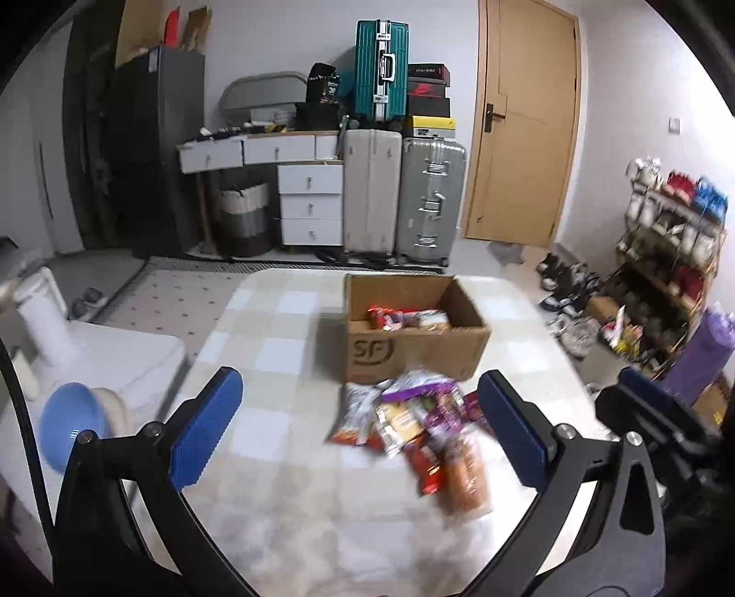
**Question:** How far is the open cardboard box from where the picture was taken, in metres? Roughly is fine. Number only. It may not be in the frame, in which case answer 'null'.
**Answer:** 0.4

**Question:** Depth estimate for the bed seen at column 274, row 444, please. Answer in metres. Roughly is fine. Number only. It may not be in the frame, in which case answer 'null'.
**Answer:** null

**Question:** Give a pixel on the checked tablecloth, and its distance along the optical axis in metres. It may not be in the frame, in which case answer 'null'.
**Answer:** column 285, row 348, 0.5 meters

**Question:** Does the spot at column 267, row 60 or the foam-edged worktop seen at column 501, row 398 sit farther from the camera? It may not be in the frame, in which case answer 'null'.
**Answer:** null

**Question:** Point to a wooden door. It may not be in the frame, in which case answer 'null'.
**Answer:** column 524, row 120

